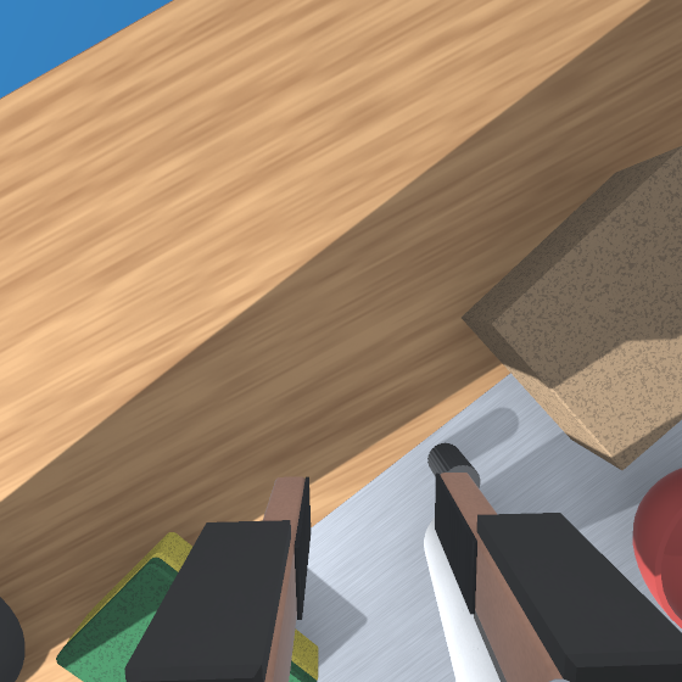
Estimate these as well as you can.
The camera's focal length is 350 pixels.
<question>Which of the box at 601,314 or the cap at 451,462 is the shorter distance from the camera?
(A) the box (B) the cap</question>
<answer>A</answer>
<question>How far away does the spot at pixel 471,37 sit from the point where this was shot?
(A) 0.159 m (B) 0.113 m</question>
<answer>A</answer>
<question>What's the depth of the spot at pixel 424,543 in this frame?
(A) 0.193 m (B) 0.331 m (C) 0.113 m</question>
<answer>A</answer>
<question>What distance is the spot at pixel 389,601 from the camera at?
(A) 0.049 m (B) 0.199 m (C) 0.099 m</question>
<answer>B</answer>
<question>Estimate how far from the lens the spot at pixel 605,400 is.
(A) 0.079 m (B) 0.287 m (C) 0.547 m (D) 0.150 m</question>
<answer>D</answer>
<question>How far back from the lens is the spot at pixel 252,45?
(A) 0.675 m (B) 0.156 m (C) 0.325 m</question>
<answer>B</answer>
